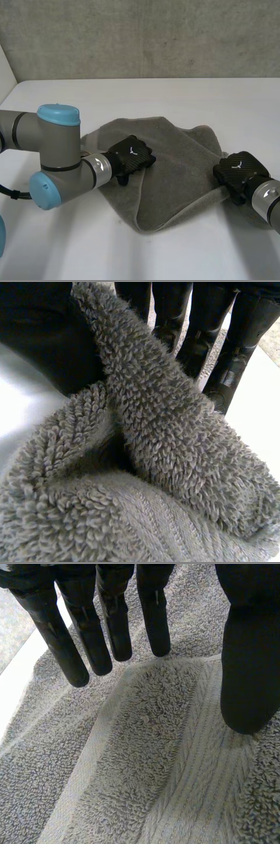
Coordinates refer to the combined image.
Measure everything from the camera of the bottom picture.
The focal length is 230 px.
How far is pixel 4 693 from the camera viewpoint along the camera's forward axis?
0.480m

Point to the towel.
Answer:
(158, 763)

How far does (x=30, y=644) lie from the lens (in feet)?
1.987

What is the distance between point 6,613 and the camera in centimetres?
62.0

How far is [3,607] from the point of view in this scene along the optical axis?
2.016ft

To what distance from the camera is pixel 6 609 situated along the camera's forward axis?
622 millimetres

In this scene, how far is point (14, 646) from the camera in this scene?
0.619 m

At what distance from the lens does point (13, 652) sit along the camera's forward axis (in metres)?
0.615

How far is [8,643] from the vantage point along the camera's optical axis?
0.610 meters

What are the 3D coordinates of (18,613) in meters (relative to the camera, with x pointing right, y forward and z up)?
(-0.332, 0.644, 0.247)
